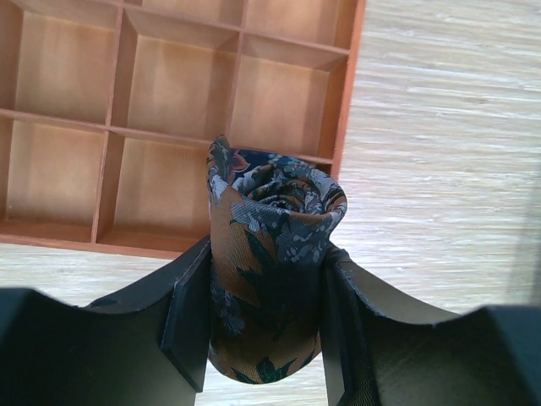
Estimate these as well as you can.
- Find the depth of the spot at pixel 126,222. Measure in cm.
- Estimated at 27.9 cm.
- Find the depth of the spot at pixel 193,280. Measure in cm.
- Estimated at 9.5 cm.
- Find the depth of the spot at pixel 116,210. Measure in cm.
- Estimated at 27.7 cm.
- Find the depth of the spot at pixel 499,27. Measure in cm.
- Estimated at 32.1 cm.
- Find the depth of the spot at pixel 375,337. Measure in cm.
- Estimated at 6.2 cm.
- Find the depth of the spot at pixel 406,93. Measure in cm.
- Estimated at 31.2 cm.
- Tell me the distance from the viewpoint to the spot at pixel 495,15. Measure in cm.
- The spot at pixel 495,15 sits about 31.9 cm away.
